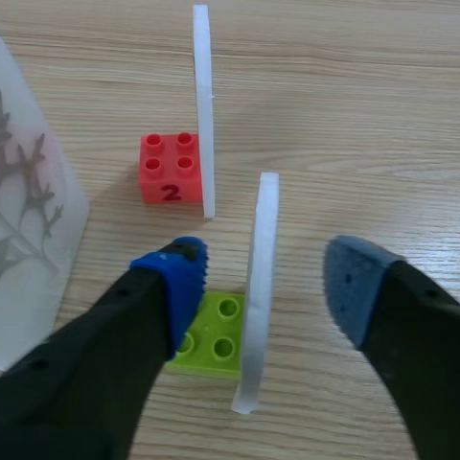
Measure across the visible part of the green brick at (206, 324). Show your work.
True span ≈ 3.2 cm
Opposite edges: (202, 374), (210, 292)
Span in the image = √((210 - 202)² + (374 - 292)²) = 82 px
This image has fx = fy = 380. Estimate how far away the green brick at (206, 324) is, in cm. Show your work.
Distance from the camera = focal length × true span / span in the image = 380 × 3.2 / 82 = 14.8 cm
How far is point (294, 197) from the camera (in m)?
0.205
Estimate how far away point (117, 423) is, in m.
0.088
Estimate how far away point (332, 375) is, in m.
0.162
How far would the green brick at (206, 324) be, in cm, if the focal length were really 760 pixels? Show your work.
Distance from the camera = focal length × true span / span in the image = 760 × 3.2 / 82 = 29.7 cm
